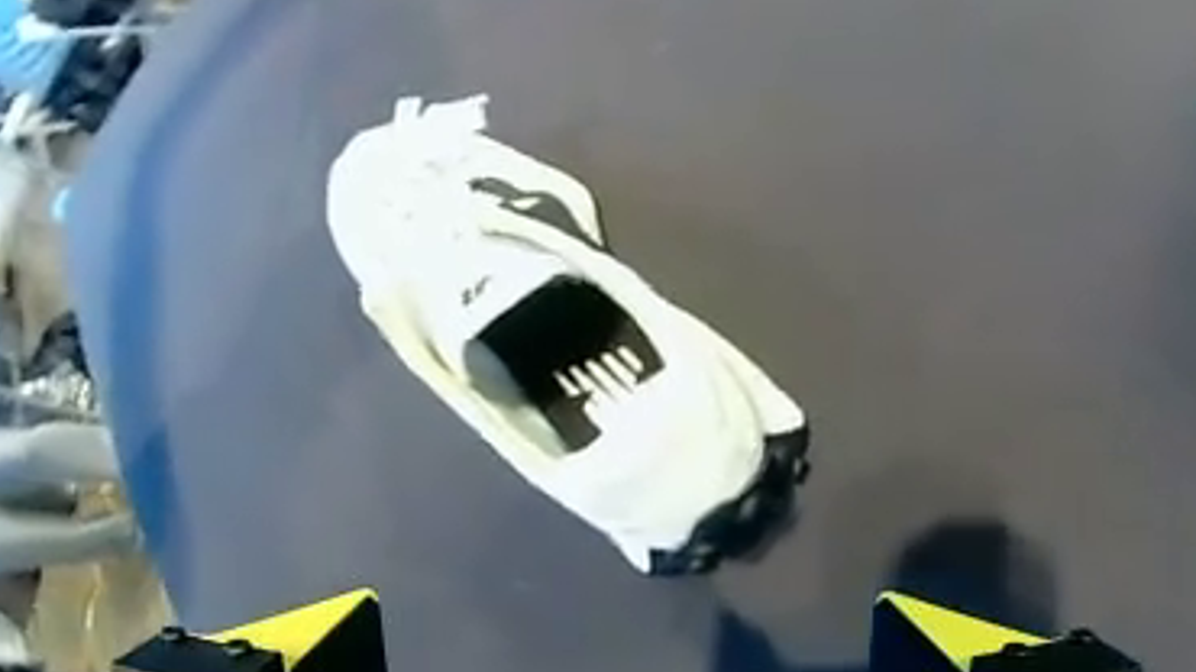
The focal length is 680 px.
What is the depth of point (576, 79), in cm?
36.5
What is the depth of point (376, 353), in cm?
37.0
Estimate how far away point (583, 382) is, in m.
0.269
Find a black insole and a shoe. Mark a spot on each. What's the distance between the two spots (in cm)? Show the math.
Black insole: pixel (567, 324), depth ≈ 27.8 cm
Shoe: pixel (602, 389), depth ≈ 26.6 cm
Difference in the image plane ≈ 3.0 cm
Depth difference = 27.8 - 26.6 = 1.2 cm
Distance = √(difference in the image plane² + depth difference²) = √(3.0² + 1.2²) = 3.2 cm
